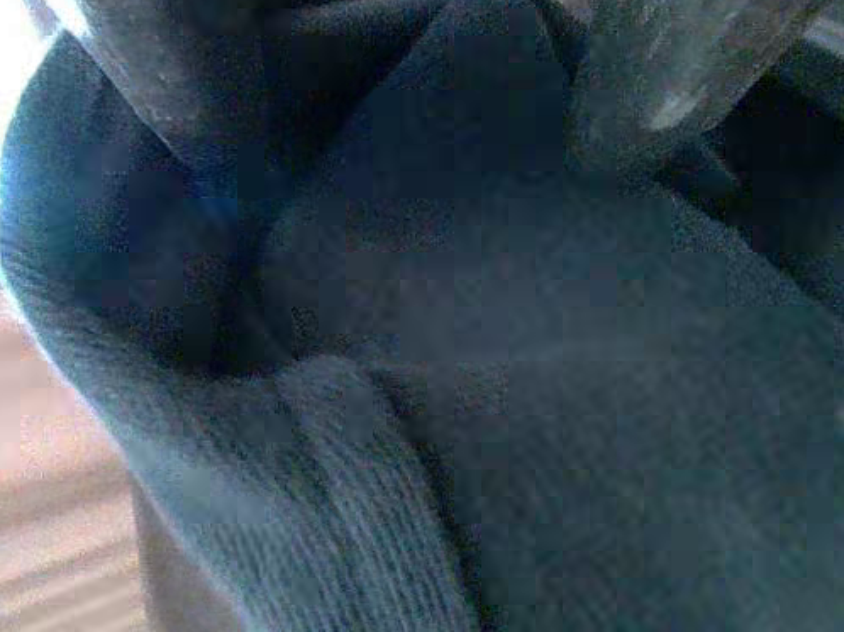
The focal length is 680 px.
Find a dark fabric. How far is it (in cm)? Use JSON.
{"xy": [495, 393], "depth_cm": 7.6}
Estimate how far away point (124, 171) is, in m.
0.08
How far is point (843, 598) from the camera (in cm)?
6.7
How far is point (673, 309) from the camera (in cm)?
8.3
